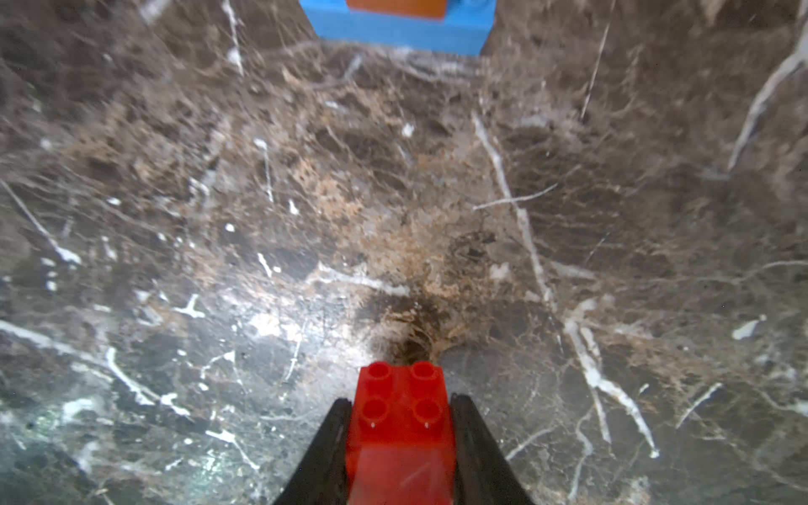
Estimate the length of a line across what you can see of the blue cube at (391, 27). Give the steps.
Real span ≈ 6.4 cm
Opposite edges: (313, 27), (491, 27)
Apparent span = 491 − 313 = 178 px
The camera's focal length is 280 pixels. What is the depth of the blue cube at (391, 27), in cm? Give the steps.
Distance = focal length × real span / apparent span = 280 × 6.4 / 178 = 10.1 cm
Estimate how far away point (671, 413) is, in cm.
13.5
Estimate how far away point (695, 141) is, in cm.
11.5
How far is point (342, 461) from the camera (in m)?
0.075
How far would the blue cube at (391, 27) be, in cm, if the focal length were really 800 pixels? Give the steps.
Distance = focal length × real span / apparent span = 800 × 6.4 / 178 = 28.8 cm
